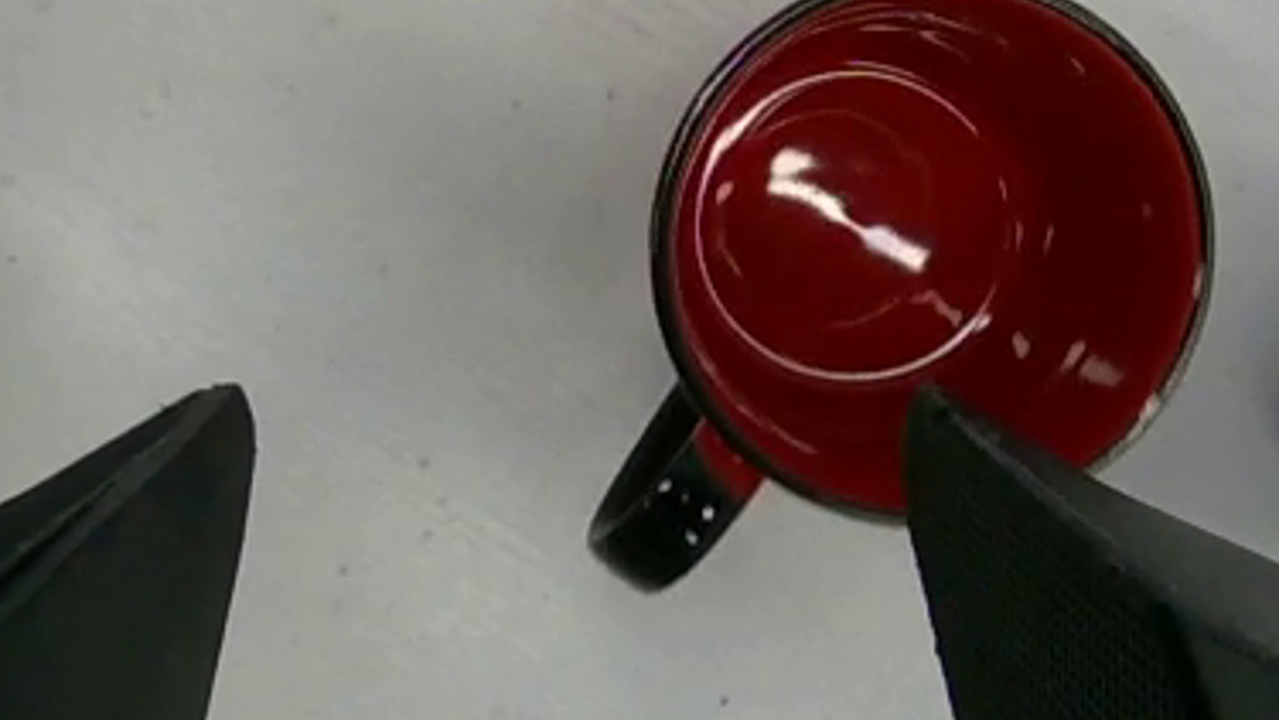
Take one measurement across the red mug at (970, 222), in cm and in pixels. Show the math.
True size ≈ 8.8 cm
Opposite edges: (657, 309), (1200, 159)
Apparent size = sqrt((1200 - 657)^2 + (309 - 159)^2) = 563 px
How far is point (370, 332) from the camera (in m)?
0.30
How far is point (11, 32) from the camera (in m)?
0.30
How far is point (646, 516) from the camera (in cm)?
22.2
